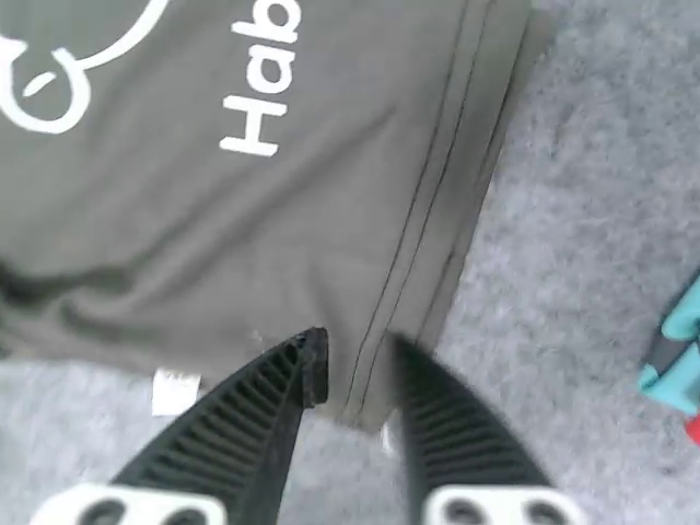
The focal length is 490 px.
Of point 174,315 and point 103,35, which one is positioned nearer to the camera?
point 103,35

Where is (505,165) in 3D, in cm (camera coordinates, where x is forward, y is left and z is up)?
(17.3, -5.1, 3.4)

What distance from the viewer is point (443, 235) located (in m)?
0.18

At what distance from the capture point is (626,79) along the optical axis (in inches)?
6.43

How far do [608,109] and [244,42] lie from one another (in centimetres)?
12.3

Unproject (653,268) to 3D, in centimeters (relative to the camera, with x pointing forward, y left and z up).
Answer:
(18.5, -11.0, -0.2)

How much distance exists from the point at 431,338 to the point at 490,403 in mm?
40

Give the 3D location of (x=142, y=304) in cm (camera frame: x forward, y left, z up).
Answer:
(19.1, 8.4, -1.6)

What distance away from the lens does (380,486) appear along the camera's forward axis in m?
0.22

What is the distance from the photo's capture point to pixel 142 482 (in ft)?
0.26

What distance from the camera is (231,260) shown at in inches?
7.27

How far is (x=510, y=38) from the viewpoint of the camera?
0.16 m

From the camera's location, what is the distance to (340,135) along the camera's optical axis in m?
0.17

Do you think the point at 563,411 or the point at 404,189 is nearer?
the point at 404,189

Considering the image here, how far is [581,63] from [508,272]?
2.95 inches

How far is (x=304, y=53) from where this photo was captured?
0.16 meters

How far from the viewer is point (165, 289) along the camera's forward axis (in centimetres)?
18.8

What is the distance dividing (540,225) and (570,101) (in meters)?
0.04

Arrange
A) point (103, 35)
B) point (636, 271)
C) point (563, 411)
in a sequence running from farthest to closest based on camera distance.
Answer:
point (563, 411) > point (636, 271) > point (103, 35)

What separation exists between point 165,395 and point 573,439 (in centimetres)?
17.3

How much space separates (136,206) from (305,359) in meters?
0.10

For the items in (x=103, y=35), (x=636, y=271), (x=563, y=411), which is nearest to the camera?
(x=103, y=35)
